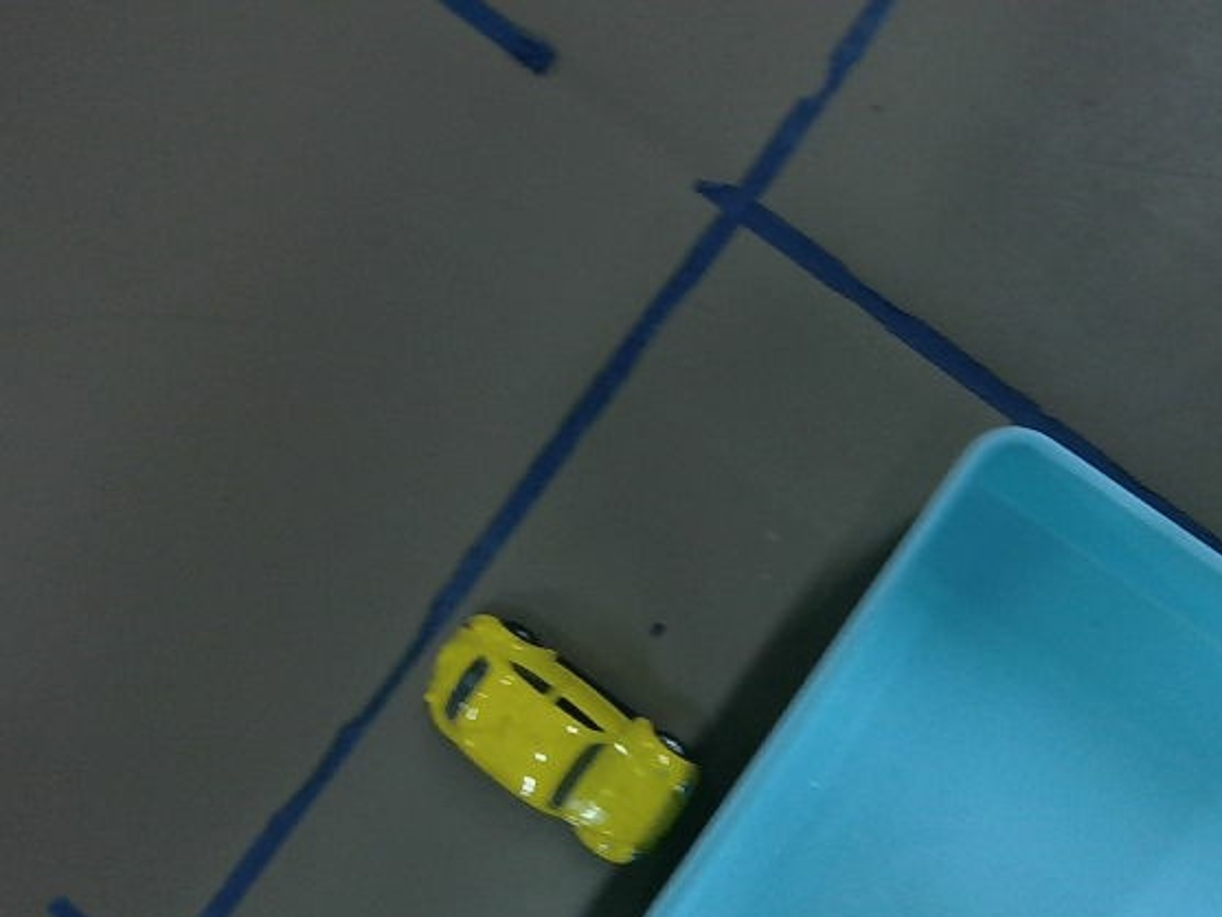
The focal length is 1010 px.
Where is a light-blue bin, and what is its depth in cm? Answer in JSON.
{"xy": [1076, 801], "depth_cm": 36.6}
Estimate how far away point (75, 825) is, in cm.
43.6
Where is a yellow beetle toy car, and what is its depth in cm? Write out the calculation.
Position in the image: (582, 757)
Opposite edges: (439, 651), (669, 822)
Size in pixels = √((669 − 439)² + (822 − 651)²) = 287 px
Actual size ≈ 10.6 cm
Distance from the camera = focal length × actual size / size in pixels = 1010 × 10.6 / 287 = 37.3 cm
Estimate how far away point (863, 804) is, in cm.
37.5
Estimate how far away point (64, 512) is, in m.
0.439
